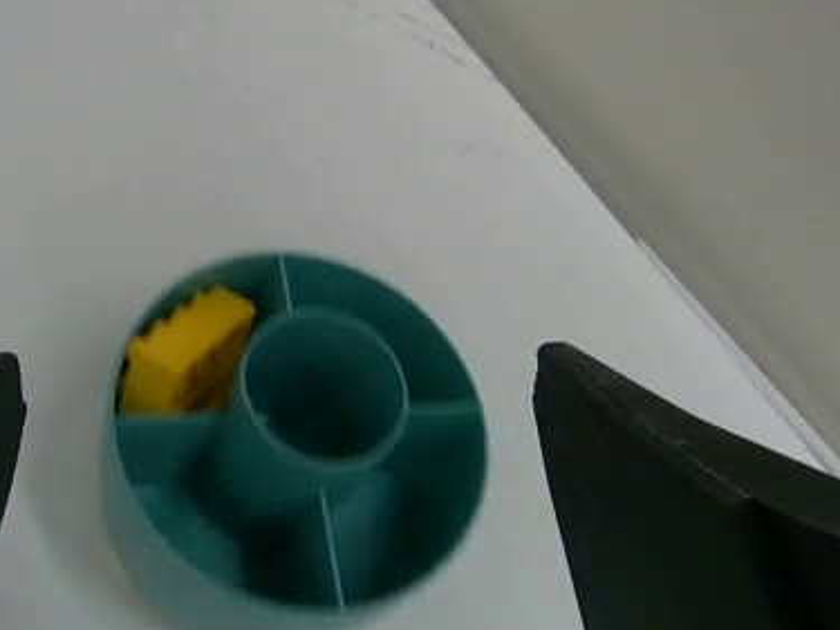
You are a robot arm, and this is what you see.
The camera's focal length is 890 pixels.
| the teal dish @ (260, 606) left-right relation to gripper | left |
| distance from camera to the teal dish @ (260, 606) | 28.8 cm |
